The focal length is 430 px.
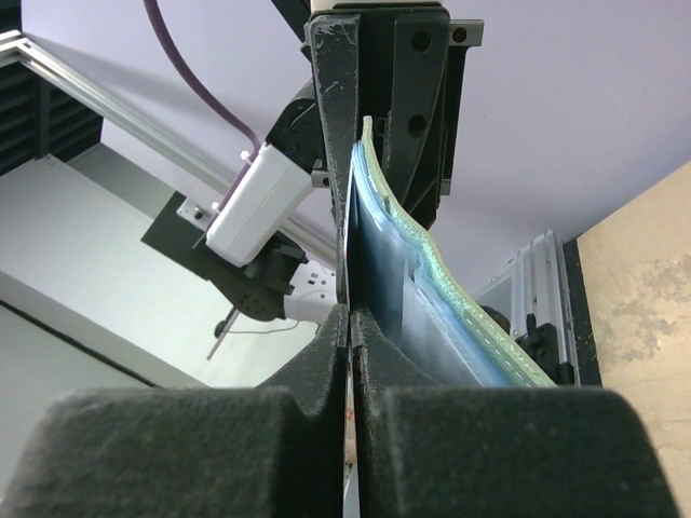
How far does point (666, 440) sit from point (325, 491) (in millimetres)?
430

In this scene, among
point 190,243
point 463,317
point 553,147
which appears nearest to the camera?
point 463,317

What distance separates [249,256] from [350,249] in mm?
350

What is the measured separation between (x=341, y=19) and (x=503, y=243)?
633 millimetres

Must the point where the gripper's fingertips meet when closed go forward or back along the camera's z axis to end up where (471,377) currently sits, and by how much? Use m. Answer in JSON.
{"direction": "back", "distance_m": 0.054}

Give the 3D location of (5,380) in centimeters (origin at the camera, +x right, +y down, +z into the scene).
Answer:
(-200.1, 66.7, 241.4)

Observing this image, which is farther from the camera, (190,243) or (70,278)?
(70,278)

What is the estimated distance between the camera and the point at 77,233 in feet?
9.19

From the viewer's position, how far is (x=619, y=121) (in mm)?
559

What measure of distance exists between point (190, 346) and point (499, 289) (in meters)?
2.49

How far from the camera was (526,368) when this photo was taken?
0.285ft

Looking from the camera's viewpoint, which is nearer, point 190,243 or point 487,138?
point 487,138

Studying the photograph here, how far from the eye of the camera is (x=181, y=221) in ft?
4.16

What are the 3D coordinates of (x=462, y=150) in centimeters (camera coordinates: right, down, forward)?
(16.9, -17.5, 64.9)

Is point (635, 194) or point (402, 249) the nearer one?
point (402, 249)

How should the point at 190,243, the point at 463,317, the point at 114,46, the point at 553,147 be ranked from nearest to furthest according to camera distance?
the point at 463,317 → the point at 553,147 → the point at 114,46 → the point at 190,243

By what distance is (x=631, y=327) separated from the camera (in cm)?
46.8

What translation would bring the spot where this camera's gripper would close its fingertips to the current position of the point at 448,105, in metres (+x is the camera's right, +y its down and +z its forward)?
(0.047, -0.092, 0.053)

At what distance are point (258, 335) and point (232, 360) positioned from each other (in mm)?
256

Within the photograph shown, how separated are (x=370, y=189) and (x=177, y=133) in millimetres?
751

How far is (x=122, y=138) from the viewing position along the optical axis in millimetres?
1058

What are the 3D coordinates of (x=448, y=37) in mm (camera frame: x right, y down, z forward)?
(39, -92, 169)

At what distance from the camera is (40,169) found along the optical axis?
2903mm

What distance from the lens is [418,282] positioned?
4.44 inches

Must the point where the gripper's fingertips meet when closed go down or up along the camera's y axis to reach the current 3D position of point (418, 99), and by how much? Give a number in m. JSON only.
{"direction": "up", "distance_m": 0.085}

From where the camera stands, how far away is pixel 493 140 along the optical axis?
625 millimetres

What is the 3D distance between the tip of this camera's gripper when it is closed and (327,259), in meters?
0.68
